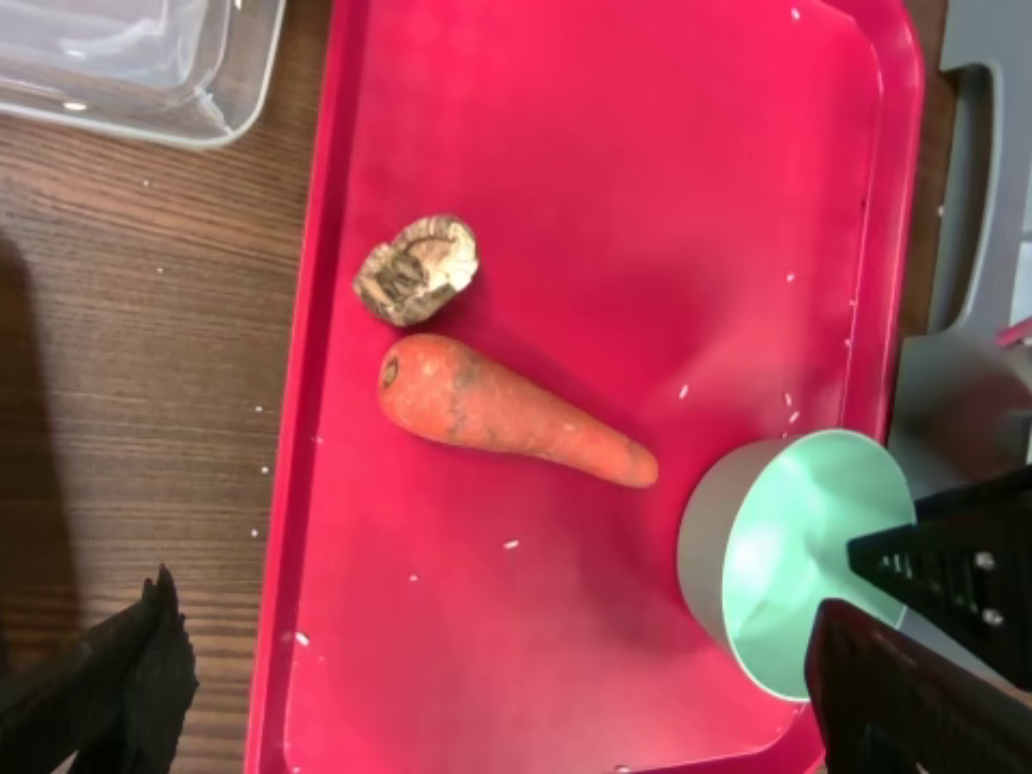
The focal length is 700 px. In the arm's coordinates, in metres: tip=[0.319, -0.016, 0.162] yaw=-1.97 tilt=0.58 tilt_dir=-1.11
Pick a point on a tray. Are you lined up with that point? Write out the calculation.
Tray: pixel (663, 151)
Going straight down, the gripper lands at: (307, 468)
Gap right in the picture ≈ 0.153 m
Gap up in the picture ≈ 0.135 m
Picture right, in the arm's axes = (cos(yaw), sin(yaw)) = (cos(-1.97), sin(-1.97)) = (-0.389, -0.921)
Picture up, in the arm's axes = (-sin(yaw), cos(yaw)) = (0.921, -0.389)
Move = gap right × picture right + gap up × picture up = 0.153 × (-0.389, -0.921) + 0.135 × (0.921, -0.389) = (0.065, -0.193) m
New position = tip + move = (0.319, -0.016) + (0.065, -0.193) = (0.384, -0.209) m
Distance to move = √(0.065² + (-0.193)²) = 0.204 m
Lined up (within 0.02 m)? 0.204 ≥ 0.02, so no
